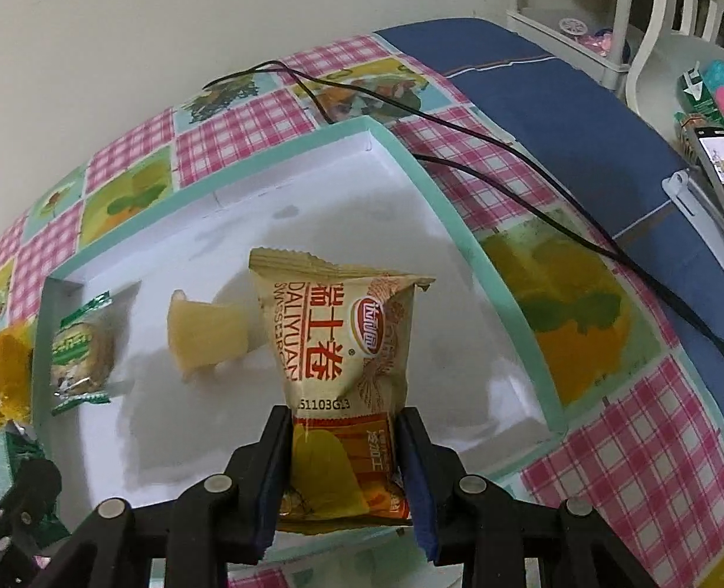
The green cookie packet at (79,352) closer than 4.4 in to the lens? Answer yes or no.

no

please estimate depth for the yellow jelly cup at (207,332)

6.4 in

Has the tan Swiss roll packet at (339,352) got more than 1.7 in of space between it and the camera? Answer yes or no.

yes

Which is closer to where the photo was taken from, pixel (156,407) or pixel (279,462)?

pixel (279,462)

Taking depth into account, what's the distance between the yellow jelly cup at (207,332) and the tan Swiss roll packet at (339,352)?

3.7 in

